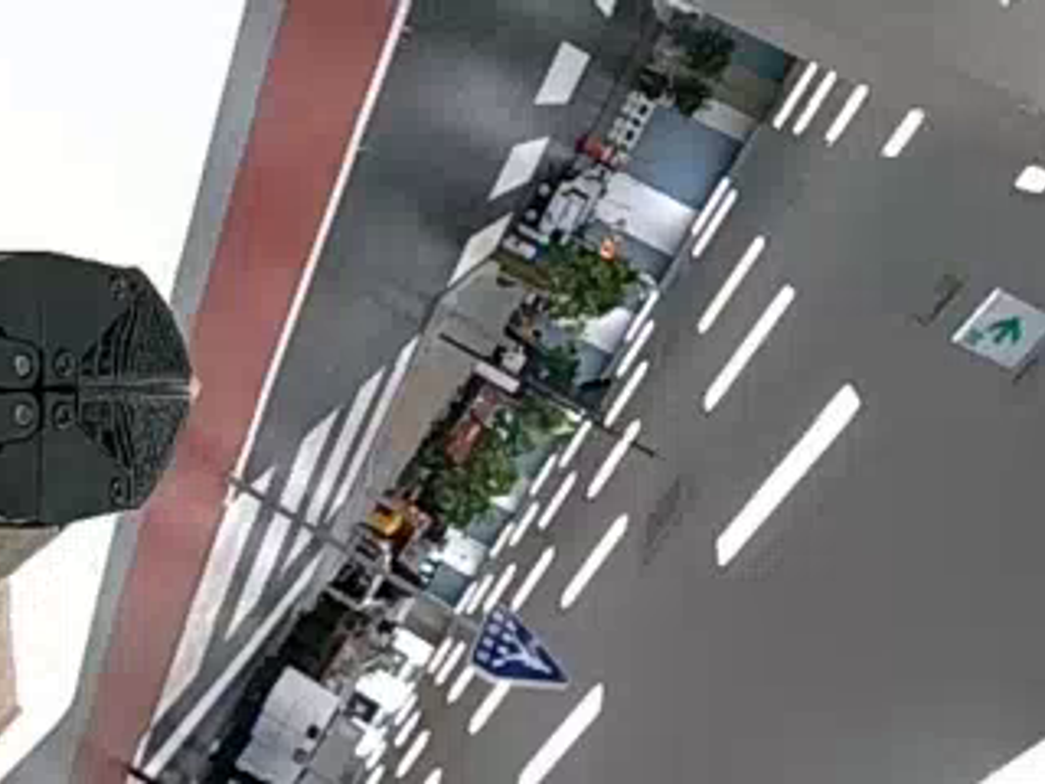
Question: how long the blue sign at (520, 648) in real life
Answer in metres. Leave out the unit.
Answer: 0.47

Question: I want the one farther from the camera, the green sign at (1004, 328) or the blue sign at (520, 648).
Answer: blue sign

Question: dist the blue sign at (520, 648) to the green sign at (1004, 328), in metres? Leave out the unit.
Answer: 2.40

